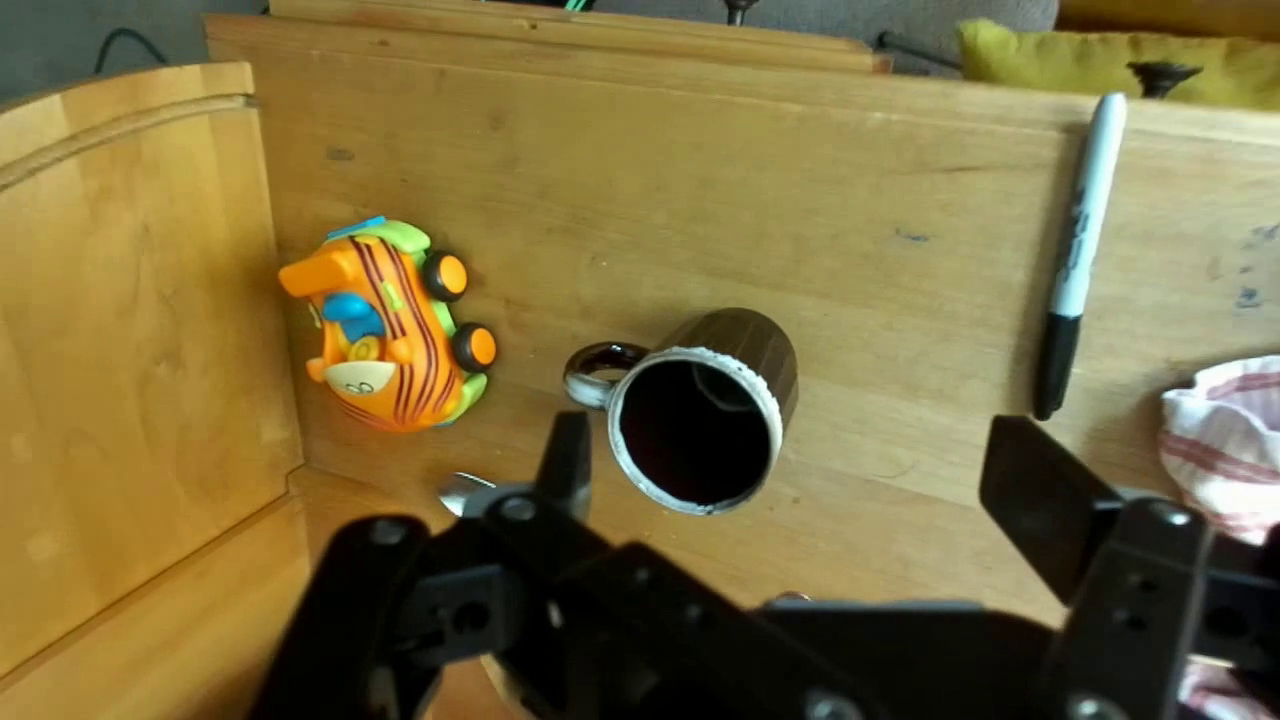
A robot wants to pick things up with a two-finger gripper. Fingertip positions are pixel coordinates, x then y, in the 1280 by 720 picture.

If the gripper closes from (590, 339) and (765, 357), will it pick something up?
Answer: No

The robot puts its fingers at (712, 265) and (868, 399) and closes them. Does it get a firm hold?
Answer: No

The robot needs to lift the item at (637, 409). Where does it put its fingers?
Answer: [[704, 308], [776, 482]]

